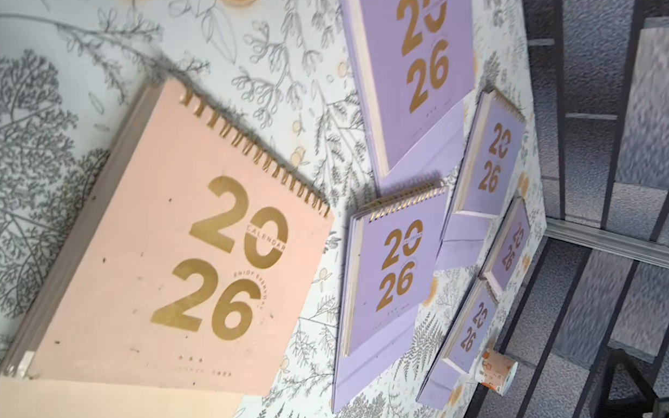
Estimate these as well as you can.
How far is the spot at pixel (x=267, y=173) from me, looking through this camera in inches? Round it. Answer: 9 inches.
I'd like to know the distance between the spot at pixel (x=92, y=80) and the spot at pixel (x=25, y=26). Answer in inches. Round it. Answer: 1 inch.
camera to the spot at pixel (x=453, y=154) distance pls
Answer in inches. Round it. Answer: 17 inches.
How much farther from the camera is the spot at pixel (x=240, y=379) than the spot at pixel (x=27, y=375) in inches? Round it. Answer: 4 inches.
